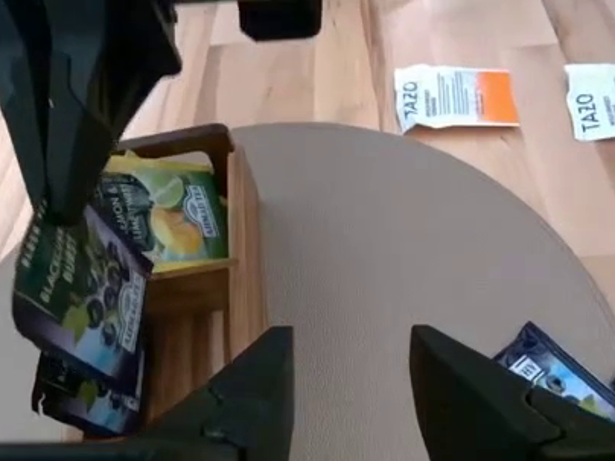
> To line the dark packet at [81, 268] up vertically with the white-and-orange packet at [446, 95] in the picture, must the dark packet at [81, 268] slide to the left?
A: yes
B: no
B
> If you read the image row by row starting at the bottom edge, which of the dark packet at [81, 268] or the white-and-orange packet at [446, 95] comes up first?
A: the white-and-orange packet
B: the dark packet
B
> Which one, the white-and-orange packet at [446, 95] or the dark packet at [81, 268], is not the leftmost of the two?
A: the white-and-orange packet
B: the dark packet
A
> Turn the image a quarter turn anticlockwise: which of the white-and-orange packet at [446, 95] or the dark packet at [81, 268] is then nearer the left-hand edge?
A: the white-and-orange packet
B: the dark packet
A
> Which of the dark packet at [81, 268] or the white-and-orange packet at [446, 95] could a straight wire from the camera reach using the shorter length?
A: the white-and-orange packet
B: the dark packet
B
